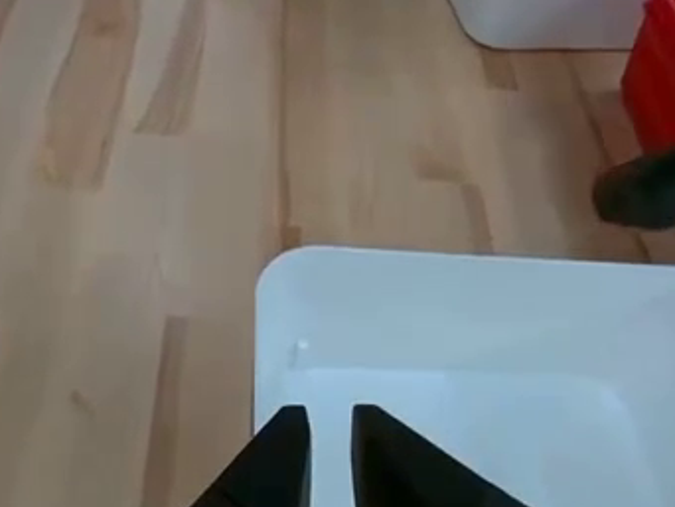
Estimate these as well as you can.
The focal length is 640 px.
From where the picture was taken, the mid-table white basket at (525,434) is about 29.2cm away.
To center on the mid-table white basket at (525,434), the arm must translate right.
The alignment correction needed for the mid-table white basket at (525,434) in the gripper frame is 10.0cm to the right and 9.2cm down.
